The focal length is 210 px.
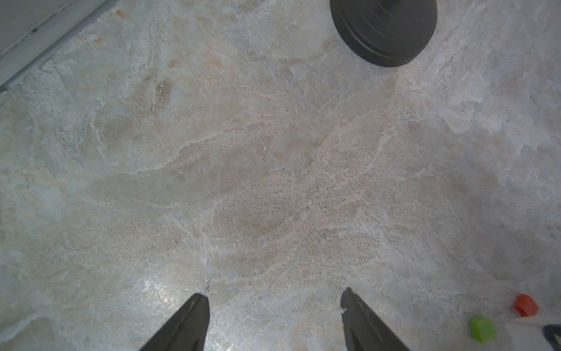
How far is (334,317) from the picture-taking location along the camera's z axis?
0.167 meters

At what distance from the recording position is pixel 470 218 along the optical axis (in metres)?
0.208

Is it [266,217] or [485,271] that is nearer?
[266,217]

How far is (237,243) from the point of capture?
16.0 cm

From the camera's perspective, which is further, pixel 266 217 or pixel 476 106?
pixel 476 106

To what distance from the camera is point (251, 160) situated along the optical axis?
0.172 m

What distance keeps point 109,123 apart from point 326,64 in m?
0.189

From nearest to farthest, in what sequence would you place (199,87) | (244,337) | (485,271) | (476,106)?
(244,337)
(199,87)
(485,271)
(476,106)

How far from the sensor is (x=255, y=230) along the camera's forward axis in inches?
6.48

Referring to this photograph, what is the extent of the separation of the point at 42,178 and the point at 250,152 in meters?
0.147

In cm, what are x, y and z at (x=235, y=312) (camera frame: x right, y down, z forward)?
(-3.4, 9.8, 15.3)

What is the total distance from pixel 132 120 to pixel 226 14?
11.8cm

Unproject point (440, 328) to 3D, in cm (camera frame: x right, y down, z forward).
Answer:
(14.6, 13.0, 18.5)

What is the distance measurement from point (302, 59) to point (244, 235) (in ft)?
0.515

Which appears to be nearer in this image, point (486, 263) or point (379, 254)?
point (379, 254)

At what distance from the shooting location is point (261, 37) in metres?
0.190

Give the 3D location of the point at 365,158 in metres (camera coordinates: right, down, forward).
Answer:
(0.079, -0.014, 0.194)

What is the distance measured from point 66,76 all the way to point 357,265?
26.9cm

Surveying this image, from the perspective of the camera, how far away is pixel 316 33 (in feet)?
0.666

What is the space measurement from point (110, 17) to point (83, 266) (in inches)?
7.08

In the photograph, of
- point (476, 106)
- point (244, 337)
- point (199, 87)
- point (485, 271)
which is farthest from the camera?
point (476, 106)

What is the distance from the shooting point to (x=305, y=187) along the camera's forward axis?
0.584 feet

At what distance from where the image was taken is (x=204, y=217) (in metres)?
0.158
